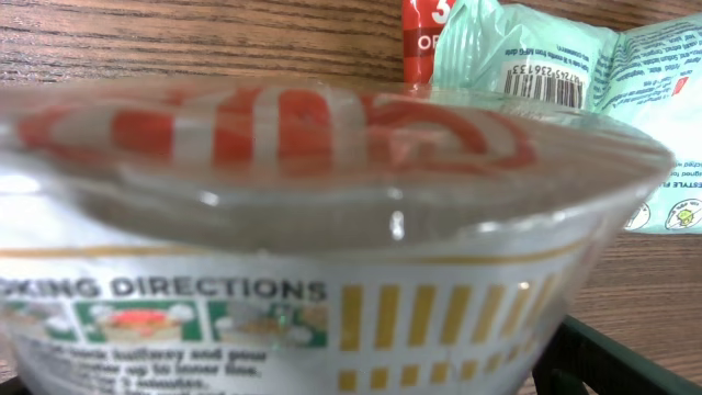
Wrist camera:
**Question:** Using the camera on my hand, how far up or down is the red packet near (425, 29) from where I point? Roughly is fine.
**Answer:** 3 inches up

**Question:** The green packet near (516, 51), left of the hand or right of it?
**Answer:** Right

**Question:** Can you confirm the red packet near (425, 29) lies to the right of the end effector? (yes/no)
**Answer:** Yes

**Question:** How far ahead of the fingertips is the red packet near (425, 29), measured along the gripper's pointing direction? Roughly is fine.
**Answer:** About 2 inches

